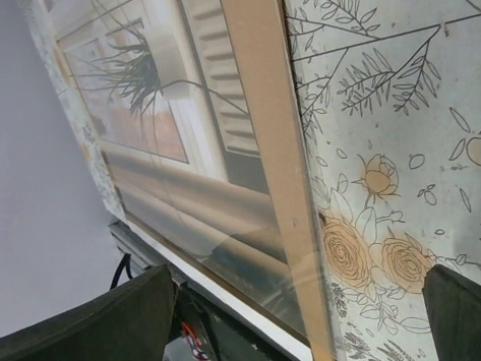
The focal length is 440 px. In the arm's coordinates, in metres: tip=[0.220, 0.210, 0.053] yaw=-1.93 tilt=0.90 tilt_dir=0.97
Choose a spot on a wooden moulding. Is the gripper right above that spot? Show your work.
Wooden moulding: at (274, 111)
Going straight down, the gripper lands at: (398, 213)
Error right in the image ≈ -0.074 m
Error up in the image ≈ 0.018 m
Image right, in the arm's axes = (cos(yaw), sin(yaw)) = (cos(-1.93), sin(-1.93)) = (-0.352, -0.936)
Image up, in the arm's axes = (-sin(yaw), cos(yaw)) = (0.936, -0.352)
Move = error right × image right + error up × image up = -0.074 × (-0.352, -0.936) + 0.018 × (0.936, -0.352) = (0.043, 0.063) m
Goal = tip + move = (0.220, 0.210) + (0.043, 0.063) = (0.263, 0.273) m
Distance to move = √(0.043² + 0.063²) = 0.076 m
Lined up (within 0.02 m)? 0.076 ≥ 0.02, so no
